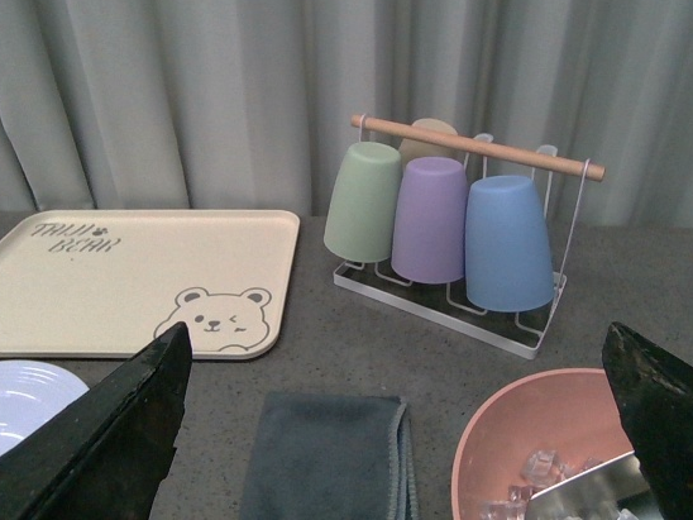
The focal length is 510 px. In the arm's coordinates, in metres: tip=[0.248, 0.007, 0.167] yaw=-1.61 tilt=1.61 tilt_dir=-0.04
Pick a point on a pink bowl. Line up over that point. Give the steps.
Pink bowl: pixel (548, 445)
Going straight down, the gripper lands: below the image
Offset right in the image ≈ 0.125 m
Offset up in the image ≈ 0.156 m
Image right, in the arm's axes = (cos(yaw), sin(yaw)) = (cos(-1.61), sin(-1.61)) = (-0.039, -0.999)
Image up, in the arm's axes = (-sin(yaw), cos(yaw)) = (0.999, -0.039)
Move = offset right * image right + offset up * image up = 0.125 * (-0.039, -0.999) + 0.156 * (0.999, -0.039) = (0.151, -0.131) m
Goal = tip + move = (0.248, 0.007) + (0.151, -0.131) = (0.399, -0.124) m
Distance to move = sqrt(0.151^2 + (-0.131)^2) = 0.200 m
Lined up to begin with (within 0.02 m)? 0.200 >= 0.02, so no
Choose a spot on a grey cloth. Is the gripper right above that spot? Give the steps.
Grey cloth: pixel (326, 456)
Going straight down, the gripper lands: below the image
Offset right in the image ≈ -0.030 m
Offset up in the image ≈ 0.175 m
Image right, in the arm's axes = (cos(yaw), sin(yaw)) = (cos(-1.61), sin(-1.61)) = (-0.039, -0.999)
Image up, in the arm's axes = (-sin(yaw), cos(yaw)) = (0.999, -0.039)
Move = offset right * image right + offset up * image up = -0.030 * (-0.039, -0.999) + 0.175 * (0.999, -0.039) = (0.176, 0.023) m
Goal = tip + move = (0.248, 0.007) + (0.176, 0.023) = (0.424, 0.030) m
Distance to move = sqrt(0.176^2 + 0.023^2) = 0.177 m
Lined up (within 0.02 m)? 0.177 >= 0.02, so no
